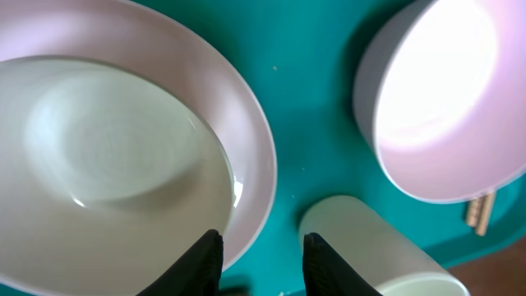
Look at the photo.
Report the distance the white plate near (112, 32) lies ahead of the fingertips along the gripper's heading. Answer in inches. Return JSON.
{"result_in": 2.8}

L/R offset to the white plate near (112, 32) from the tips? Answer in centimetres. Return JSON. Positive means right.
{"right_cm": -7.3}

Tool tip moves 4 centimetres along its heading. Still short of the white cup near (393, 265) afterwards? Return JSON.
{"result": false}

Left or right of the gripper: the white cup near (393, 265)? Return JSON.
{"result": "right"}

